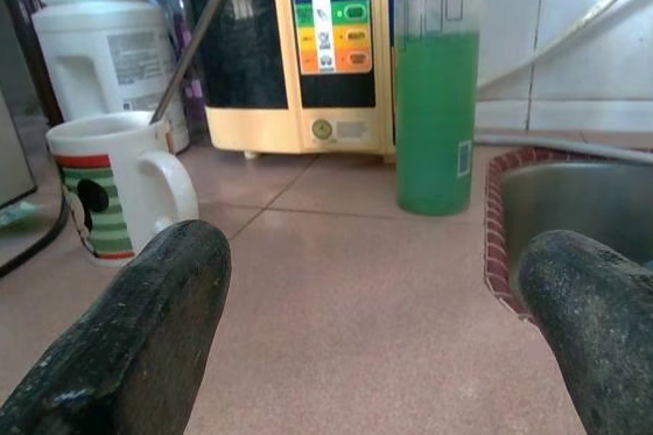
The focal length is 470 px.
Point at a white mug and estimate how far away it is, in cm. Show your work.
Pixel: (127, 188)
Edge pixels: (68, 203), (179, 161)
Size in pixels = √((179 − 68)² + (203 − 161)²) = 119 px
True size ≈ 8.1 cm
Distance = focal length × true size / size in pixels = 470 × 8.1 / 119 = 32.0 cm
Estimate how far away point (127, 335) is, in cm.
6.3
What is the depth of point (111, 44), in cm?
46.6
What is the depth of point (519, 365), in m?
0.22
